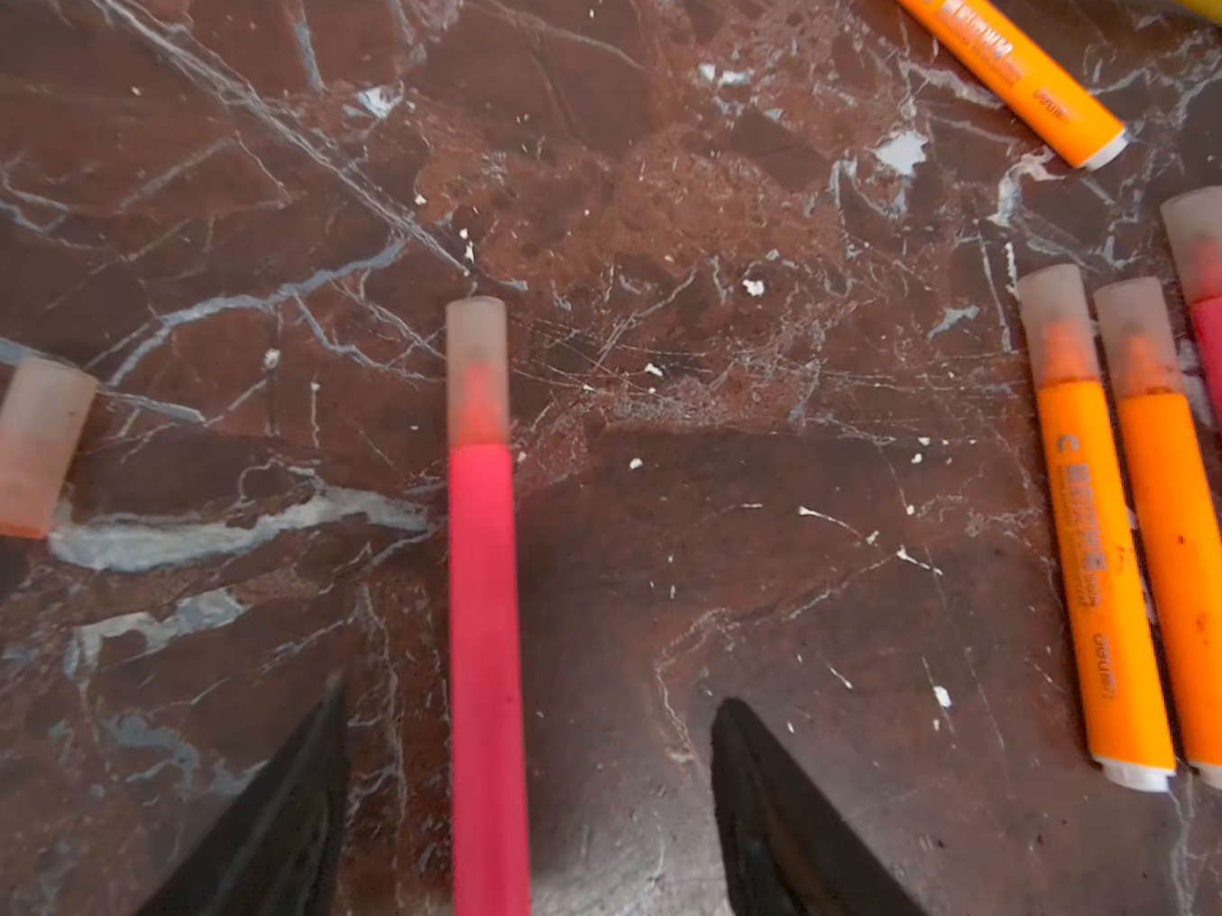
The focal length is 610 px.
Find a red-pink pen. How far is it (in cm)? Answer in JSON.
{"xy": [489, 766], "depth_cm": 12.8}
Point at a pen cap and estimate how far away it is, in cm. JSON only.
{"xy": [1210, 260], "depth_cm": 20.0}
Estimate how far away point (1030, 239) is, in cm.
20.5
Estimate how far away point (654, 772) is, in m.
0.144
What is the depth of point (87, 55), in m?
0.171
